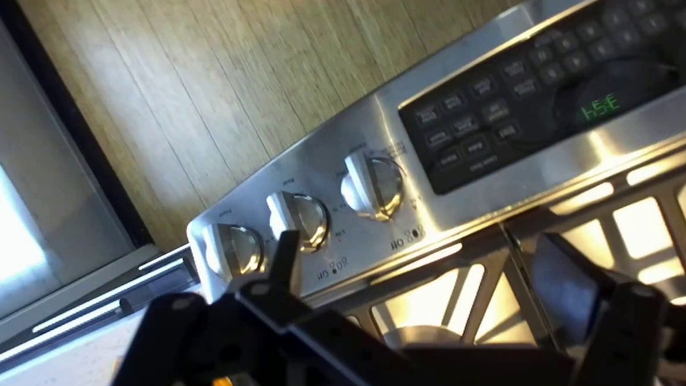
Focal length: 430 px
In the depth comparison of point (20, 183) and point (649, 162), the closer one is point (649, 162).
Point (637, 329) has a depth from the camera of 3.7 inches.
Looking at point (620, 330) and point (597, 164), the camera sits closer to point (620, 330).
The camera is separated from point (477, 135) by 13.9 inches.
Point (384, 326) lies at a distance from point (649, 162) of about 9.3 inches.
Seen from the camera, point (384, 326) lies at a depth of 14.3 inches.
